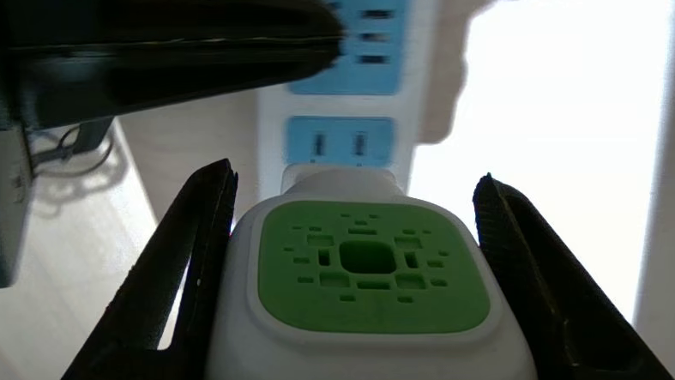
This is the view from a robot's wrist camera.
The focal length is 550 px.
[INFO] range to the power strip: 193 mm
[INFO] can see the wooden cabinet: N
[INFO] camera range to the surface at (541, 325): 82 mm
